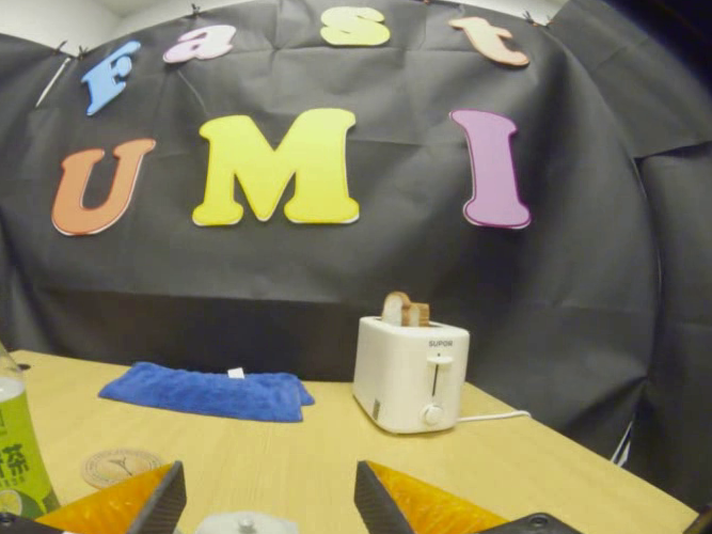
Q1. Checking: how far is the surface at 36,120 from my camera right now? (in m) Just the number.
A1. 0.834

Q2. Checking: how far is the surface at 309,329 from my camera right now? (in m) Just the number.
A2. 0.721

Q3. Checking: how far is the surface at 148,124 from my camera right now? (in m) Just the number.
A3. 0.815

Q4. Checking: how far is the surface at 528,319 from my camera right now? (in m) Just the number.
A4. 0.721

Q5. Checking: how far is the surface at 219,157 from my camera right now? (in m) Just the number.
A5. 0.780

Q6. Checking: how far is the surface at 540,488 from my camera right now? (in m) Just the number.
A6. 0.268

